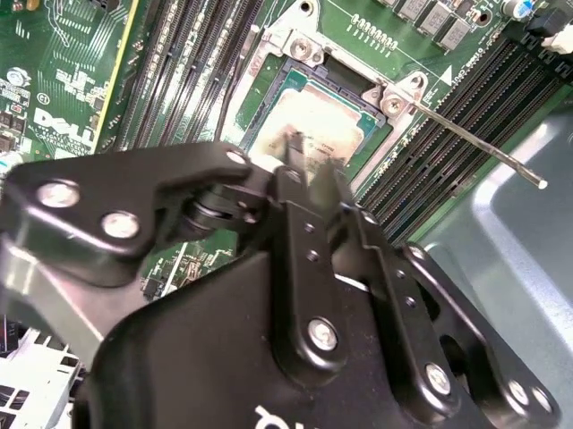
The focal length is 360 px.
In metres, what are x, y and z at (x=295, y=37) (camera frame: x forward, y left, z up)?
(0.137, -0.004, 0.068)

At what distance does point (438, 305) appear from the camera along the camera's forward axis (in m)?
0.109

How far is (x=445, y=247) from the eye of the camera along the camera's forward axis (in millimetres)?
186

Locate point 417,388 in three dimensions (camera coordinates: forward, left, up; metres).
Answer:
(0.068, -0.026, -0.034)

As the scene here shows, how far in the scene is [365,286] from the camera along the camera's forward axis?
100mm

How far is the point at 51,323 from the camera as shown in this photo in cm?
6.3

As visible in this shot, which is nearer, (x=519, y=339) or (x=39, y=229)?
(x=39, y=229)

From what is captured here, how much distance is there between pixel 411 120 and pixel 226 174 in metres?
0.097

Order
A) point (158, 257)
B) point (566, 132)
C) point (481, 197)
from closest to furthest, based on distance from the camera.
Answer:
point (566, 132), point (481, 197), point (158, 257)

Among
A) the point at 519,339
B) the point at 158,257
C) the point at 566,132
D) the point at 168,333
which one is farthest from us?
the point at 158,257

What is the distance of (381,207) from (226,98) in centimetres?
9.6

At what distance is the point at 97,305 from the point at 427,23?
142mm

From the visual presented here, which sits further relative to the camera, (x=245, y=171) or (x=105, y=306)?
(x=245, y=171)

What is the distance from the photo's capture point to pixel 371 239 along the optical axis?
0.117 meters

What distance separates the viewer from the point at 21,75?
148mm

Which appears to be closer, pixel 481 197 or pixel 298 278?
pixel 298 278

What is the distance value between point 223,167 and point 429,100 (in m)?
0.103

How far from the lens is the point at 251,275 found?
8.0cm

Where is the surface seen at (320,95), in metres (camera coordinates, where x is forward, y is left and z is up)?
(0.146, -0.015, 0.049)

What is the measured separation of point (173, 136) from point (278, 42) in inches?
2.47

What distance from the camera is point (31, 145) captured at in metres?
0.167

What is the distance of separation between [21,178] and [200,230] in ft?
0.171

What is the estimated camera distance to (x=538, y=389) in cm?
9.2
